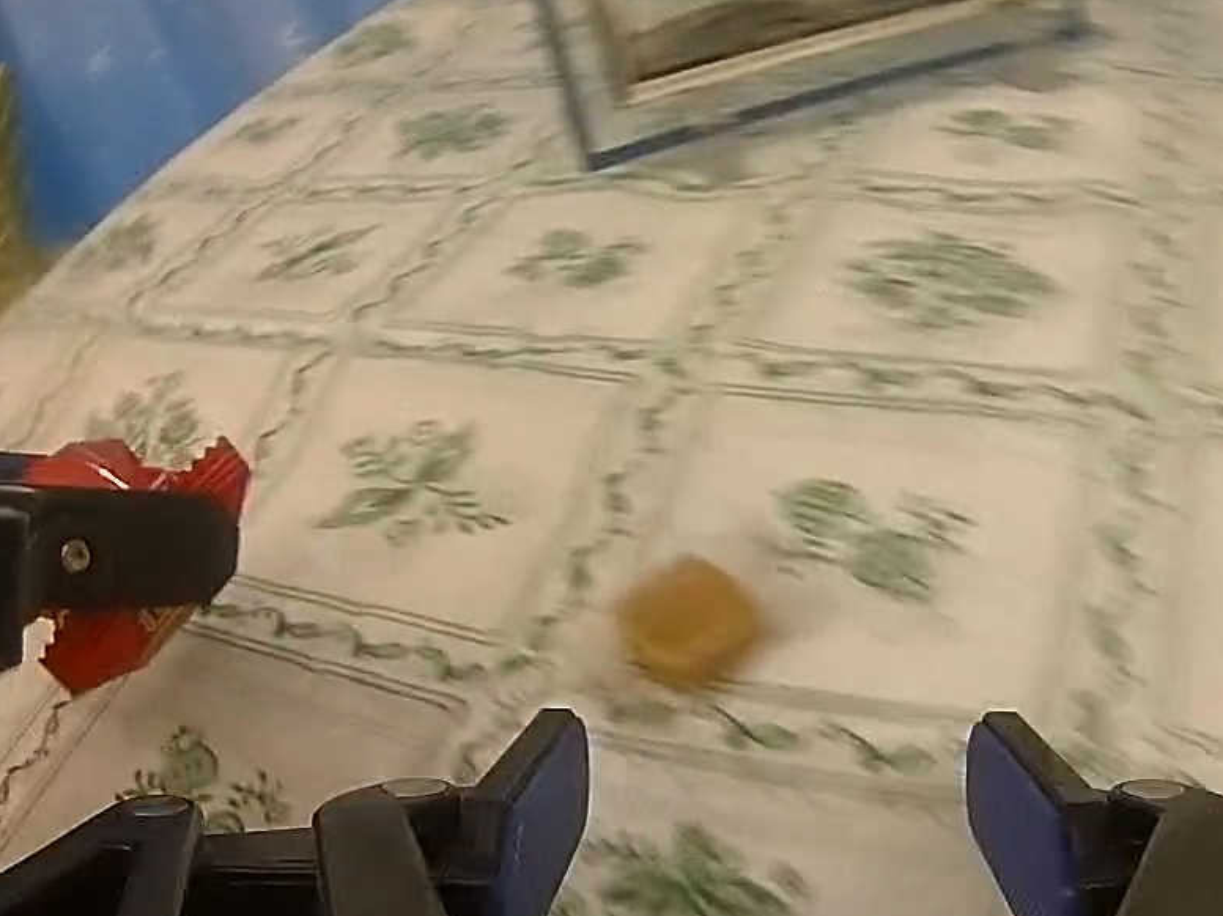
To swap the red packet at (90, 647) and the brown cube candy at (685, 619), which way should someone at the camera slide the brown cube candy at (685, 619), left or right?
Left
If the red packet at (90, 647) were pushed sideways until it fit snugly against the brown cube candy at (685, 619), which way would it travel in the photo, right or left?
Right
